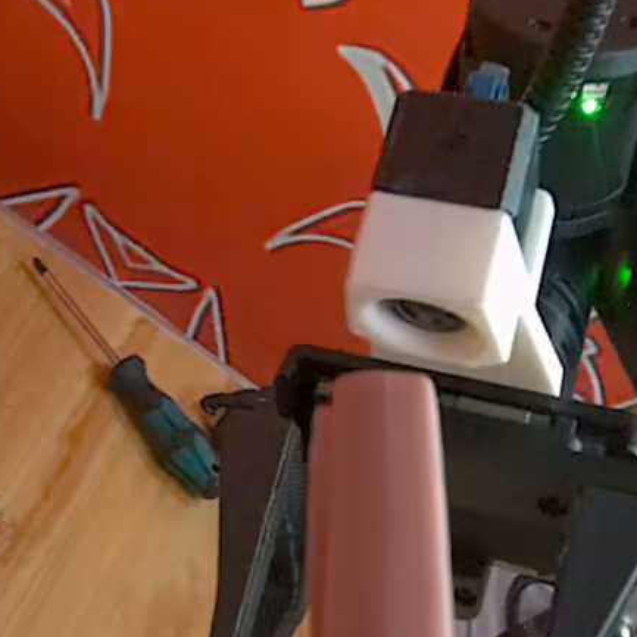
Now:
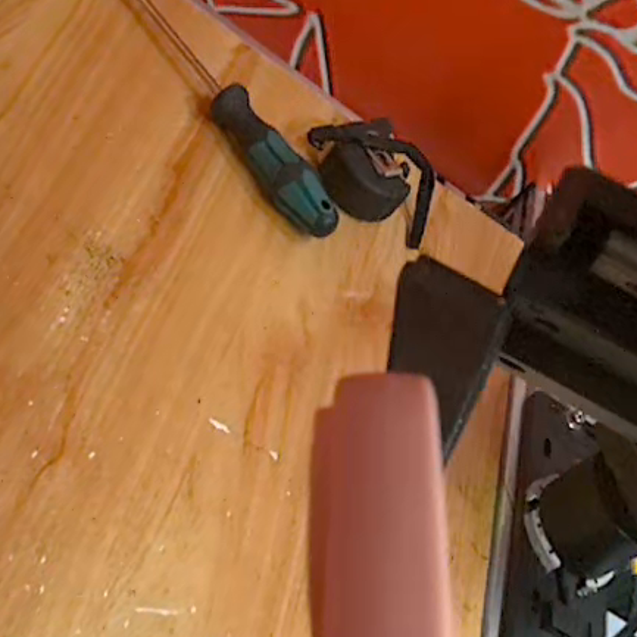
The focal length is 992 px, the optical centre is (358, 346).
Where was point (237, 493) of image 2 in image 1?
out of view
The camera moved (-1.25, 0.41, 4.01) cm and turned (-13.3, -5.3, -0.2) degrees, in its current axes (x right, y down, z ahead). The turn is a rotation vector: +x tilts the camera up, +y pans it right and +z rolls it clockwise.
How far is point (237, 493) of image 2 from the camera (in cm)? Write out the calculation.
Same point in image 1: out of view, so can't triangulate
Depth: about 50.9 cm
